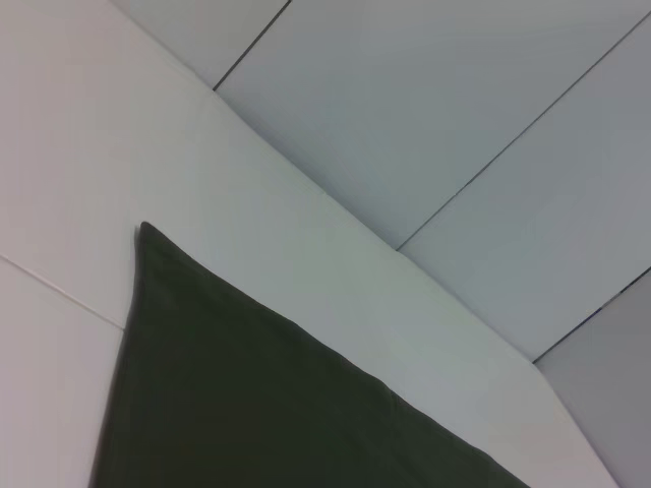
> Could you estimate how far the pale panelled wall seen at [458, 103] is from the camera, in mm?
921 millimetres
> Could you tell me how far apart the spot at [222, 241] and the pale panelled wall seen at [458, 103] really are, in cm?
54.8 centimetres
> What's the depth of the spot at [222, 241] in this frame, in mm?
502 millimetres
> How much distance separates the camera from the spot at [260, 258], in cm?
53.7 centimetres
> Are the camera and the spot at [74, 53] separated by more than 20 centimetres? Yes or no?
yes
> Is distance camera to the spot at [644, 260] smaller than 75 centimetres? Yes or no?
no
